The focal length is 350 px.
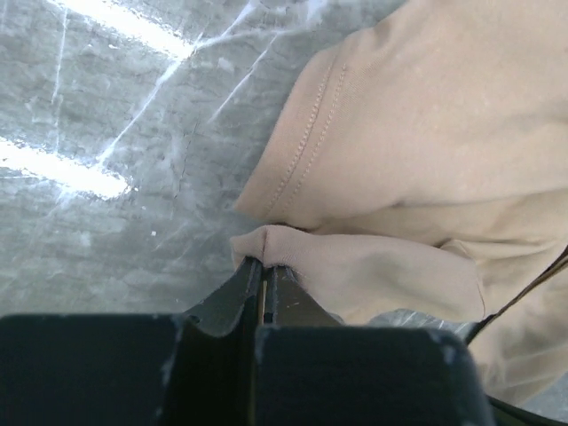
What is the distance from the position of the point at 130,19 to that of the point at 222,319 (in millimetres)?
155

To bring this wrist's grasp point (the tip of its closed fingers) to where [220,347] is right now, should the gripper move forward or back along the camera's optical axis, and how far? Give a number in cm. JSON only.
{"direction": "back", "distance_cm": 10.5}

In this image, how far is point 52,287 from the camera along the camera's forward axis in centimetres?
18.5

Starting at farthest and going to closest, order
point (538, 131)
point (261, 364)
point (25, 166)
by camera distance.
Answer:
point (538, 131)
point (25, 166)
point (261, 364)

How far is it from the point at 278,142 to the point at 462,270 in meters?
0.14

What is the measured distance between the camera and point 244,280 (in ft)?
0.34

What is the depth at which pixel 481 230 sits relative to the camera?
0.24 metres

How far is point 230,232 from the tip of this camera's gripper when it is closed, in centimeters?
6.1

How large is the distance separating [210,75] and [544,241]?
243 millimetres

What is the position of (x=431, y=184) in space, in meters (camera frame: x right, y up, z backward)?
(0.089, 0.018, -0.206)

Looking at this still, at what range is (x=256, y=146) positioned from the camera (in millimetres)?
196

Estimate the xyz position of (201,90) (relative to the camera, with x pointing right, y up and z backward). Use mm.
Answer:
(-42, 64, -179)

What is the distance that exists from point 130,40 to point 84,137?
52mm

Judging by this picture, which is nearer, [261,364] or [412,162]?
[261,364]

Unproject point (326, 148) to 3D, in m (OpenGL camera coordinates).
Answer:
(0.022, 0.034, -0.178)

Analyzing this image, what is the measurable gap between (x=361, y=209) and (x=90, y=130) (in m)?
0.15

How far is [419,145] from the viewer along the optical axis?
7.83 inches

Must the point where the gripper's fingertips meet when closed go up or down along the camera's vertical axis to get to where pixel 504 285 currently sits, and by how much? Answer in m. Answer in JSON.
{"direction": "down", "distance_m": 0.031}

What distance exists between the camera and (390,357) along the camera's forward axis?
31 mm

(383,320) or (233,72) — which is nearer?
(233,72)

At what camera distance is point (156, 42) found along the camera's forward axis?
0.550 feet

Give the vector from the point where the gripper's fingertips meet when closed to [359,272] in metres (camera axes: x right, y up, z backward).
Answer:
(0.049, -0.014, -0.045)

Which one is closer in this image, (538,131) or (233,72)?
(233,72)

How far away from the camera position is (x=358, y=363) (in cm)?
3.1

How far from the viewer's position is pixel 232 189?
0.651ft

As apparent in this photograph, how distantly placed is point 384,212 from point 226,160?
0.328ft

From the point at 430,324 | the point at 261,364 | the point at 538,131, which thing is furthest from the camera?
the point at 430,324
